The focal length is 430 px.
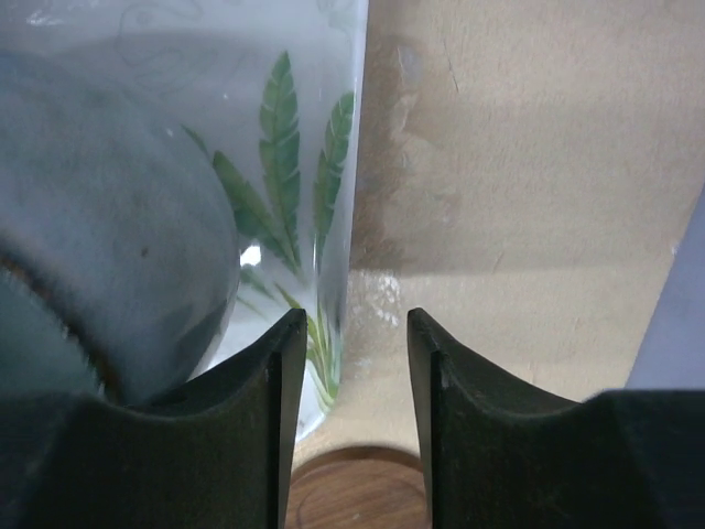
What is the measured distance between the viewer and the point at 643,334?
0.185m

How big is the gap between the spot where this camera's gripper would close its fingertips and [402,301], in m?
0.029

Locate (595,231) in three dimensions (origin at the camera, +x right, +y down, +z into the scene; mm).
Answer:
(89, -14, 162)

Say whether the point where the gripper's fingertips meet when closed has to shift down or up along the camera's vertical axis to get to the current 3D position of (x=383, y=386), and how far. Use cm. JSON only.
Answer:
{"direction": "down", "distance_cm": 3.5}

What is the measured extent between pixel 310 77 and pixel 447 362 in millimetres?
95

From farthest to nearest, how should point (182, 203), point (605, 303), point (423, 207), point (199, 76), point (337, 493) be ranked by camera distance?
point (337, 493) > point (605, 303) > point (423, 207) > point (199, 76) > point (182, 203)

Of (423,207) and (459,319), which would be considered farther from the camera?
(459,319)

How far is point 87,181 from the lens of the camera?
6.8 cm

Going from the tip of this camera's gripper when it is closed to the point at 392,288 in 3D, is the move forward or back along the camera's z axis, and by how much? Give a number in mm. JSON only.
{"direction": "forward", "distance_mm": 19}

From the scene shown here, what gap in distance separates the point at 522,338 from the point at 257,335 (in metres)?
0.111

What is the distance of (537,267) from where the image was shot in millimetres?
167

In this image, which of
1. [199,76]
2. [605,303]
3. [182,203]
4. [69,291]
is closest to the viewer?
[69,291]

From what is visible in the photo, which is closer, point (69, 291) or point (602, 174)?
point (69, 291)

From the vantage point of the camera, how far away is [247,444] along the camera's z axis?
0.070 m

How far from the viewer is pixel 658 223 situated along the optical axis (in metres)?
0.161

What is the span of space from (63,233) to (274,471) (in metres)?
0.061

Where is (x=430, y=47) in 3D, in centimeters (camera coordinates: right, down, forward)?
(2.1, -6.8, 13.1)

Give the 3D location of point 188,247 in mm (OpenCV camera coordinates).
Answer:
(-33, -4, 83)

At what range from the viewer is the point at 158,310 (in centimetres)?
7.5

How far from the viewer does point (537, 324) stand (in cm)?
18.0

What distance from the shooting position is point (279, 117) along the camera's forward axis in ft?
0.453

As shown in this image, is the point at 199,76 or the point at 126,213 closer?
the point at 126,213

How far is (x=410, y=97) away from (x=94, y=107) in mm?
92

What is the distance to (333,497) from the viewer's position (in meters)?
0.217

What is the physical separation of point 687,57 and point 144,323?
0.561ft

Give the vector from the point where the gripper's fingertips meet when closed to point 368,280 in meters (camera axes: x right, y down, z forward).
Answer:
(0.004, -0.012, 0.017)

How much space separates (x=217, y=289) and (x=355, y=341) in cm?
9.4
